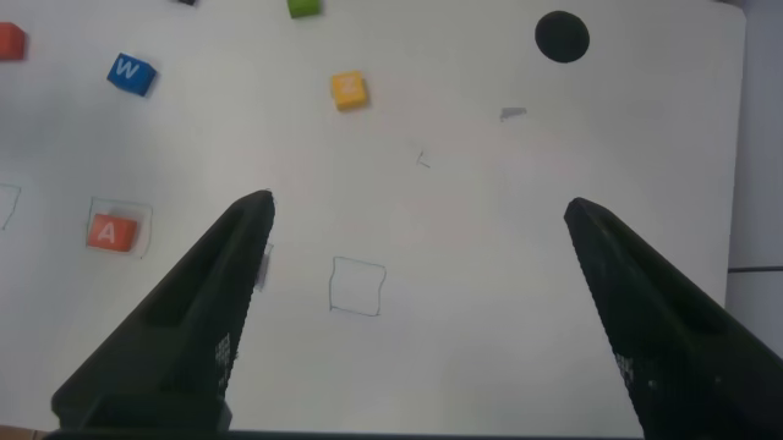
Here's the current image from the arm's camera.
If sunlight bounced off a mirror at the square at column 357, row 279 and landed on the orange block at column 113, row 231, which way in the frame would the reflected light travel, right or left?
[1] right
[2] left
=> [2]
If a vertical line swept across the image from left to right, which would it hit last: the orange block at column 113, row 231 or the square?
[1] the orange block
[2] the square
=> [2]
